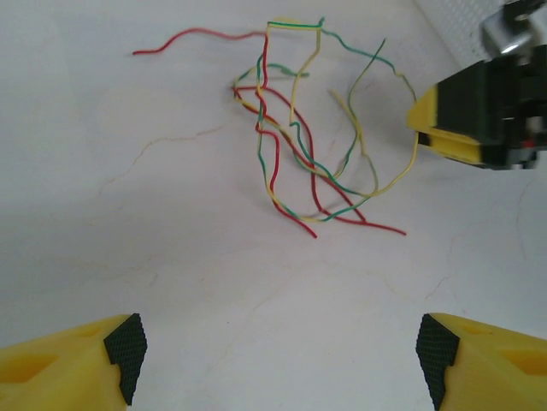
Query: how far behind the point at (432, 327), depth-wise, is the point at (337, 48)? Roughly is fine.
Result: The point at (337, 48) is 14 in farther back.
Query: how far behind the point at (428, 113), depth-wise, is the point at (489, 300)? Roughly is fine.
Result: The point at (489, 300) is 3 in farther back.
Query: how far behind the point at (190, 187), depth-wise, is the point at (239, 82)? Roughly is fine.
Result: The point at (239, 82) is 3 in farther back.
Query: How far back from the lens is the point at (311, 103)? Roughly is fine.
Result: The point at (311, 103) sits about 15 in away.
Query: Straight-line distance, the point at (311, 103) to the point at (428, 113)? Roughly is fine.
Result: It's about 6 in.
Query: What distance separates the point at (337, 48) from the point at (239, 82)? Roughly is fine.
Result: Straight line: 7 in.
